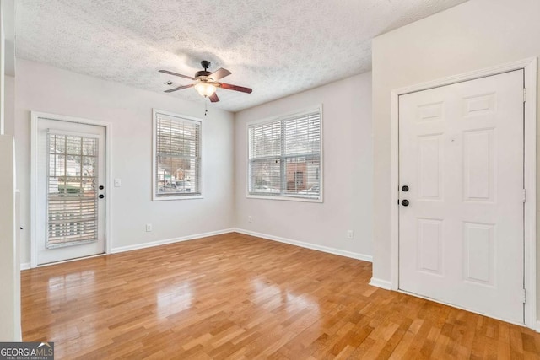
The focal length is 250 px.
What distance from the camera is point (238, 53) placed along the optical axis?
124 inches

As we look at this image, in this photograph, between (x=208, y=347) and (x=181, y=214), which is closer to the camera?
(x=208, y=347)

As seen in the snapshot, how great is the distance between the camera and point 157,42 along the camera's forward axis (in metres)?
2.88

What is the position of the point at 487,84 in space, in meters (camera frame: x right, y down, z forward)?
(1.88, -0.83, 2.20)

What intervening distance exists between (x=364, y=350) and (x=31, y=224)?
13.7 feet

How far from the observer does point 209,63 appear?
3336 millimetres

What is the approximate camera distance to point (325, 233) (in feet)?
13.7

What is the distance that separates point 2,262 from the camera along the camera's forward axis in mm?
1083

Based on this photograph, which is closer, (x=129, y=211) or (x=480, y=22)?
(x=480, y=22)

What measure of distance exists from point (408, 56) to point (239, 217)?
14.2 feet

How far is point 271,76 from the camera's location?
3.83 meters

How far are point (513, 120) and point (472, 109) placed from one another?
298mm

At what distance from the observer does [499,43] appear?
2.15 m

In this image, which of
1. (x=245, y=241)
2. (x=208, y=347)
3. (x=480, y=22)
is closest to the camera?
(x=208, y=347)

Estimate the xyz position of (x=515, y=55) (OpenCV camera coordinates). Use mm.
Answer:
(2007, -1019, 2076)

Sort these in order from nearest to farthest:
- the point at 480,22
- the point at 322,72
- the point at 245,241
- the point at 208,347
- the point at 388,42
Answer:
the point at 208,347 < the point at 480,22 < the point at 388,42 < the point at 322,72 < the point at 245,241

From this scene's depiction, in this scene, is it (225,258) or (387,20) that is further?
(225,258)

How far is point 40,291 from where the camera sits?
266cm

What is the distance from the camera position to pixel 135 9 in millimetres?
2344

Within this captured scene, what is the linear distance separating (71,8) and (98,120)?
1.90 meters

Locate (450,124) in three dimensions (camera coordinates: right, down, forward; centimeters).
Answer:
(169, -52, 238)

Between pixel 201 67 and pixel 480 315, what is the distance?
4.10m

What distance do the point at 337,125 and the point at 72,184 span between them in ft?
13.5
